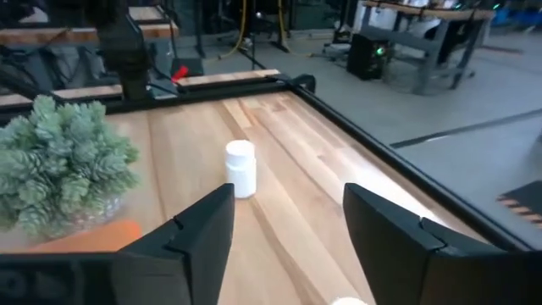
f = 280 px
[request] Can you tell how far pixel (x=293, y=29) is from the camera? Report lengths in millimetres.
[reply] 4746 millimetres
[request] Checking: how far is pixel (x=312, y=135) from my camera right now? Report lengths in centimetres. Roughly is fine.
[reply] 53 centimetres
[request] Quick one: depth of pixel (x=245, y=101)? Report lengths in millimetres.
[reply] 654 millimetres
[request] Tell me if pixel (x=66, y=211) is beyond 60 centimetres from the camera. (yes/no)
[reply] no
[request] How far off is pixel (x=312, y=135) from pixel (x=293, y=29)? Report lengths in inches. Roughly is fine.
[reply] 186 inches
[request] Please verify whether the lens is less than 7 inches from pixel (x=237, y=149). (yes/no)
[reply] no
